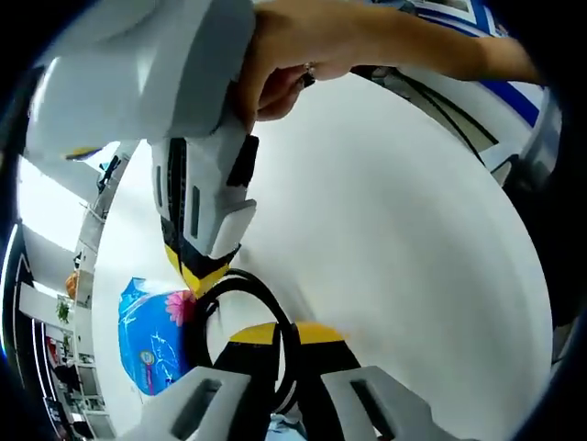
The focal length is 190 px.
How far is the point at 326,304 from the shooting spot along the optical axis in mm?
131

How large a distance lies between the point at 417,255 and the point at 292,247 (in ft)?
0.327

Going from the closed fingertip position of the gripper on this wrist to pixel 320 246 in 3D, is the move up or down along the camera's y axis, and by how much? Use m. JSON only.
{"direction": "up", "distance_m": 0.038}

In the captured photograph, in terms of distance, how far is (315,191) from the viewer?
0.173 metres

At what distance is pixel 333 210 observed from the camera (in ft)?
0.517

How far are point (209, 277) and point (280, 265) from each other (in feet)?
0.221

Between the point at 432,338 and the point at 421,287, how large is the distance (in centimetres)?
3.8

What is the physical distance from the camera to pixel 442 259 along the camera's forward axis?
0.345 ft

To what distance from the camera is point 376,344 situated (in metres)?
0.104

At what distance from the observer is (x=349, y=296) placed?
126mm

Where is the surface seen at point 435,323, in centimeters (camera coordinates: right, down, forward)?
(9.6, 6.2, 9.1)

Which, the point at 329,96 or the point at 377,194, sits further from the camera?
the point at 329,96

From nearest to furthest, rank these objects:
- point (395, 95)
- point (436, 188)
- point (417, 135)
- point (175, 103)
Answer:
1. point (175, 103)
2. point (436, 188)
3. point (417, 135)
4. point (395, 95)

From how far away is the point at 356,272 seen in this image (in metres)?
0.131

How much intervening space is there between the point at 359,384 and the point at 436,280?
0.095 metres

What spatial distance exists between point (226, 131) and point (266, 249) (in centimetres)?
12.7

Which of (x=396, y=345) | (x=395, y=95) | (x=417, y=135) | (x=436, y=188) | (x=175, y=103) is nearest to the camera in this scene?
(x=175, y=103)

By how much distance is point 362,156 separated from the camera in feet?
0.544

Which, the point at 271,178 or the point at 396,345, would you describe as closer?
the point at 396,345

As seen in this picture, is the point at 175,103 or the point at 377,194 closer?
the point at 175,103

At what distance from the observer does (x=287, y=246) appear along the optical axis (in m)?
0.163

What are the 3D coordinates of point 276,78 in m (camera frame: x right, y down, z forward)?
(-0.007, -0.073, 0.072)

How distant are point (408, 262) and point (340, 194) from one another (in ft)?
0.261

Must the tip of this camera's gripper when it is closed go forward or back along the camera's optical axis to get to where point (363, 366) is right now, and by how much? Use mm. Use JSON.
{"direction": "back", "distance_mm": 23}

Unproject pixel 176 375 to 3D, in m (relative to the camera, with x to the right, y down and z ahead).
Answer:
(-0.110, 0.138, 0.121)

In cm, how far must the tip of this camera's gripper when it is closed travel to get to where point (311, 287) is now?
2.5

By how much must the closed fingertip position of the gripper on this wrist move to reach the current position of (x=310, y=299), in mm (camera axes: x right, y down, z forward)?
(16, 1, 13)
